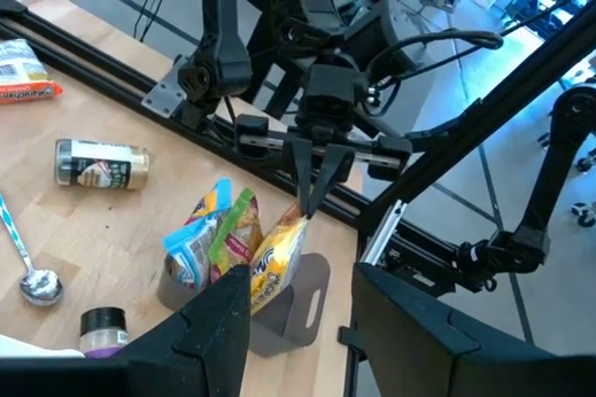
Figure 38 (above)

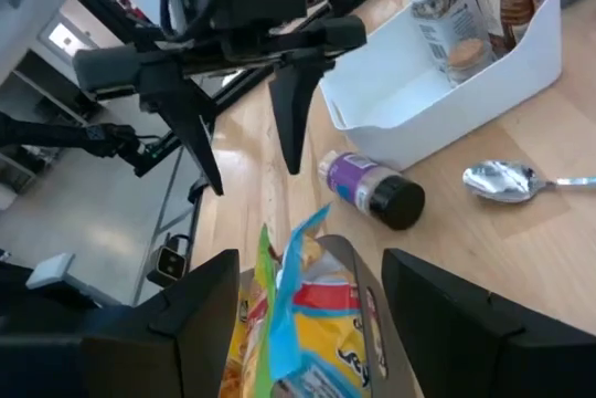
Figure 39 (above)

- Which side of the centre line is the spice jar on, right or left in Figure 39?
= right
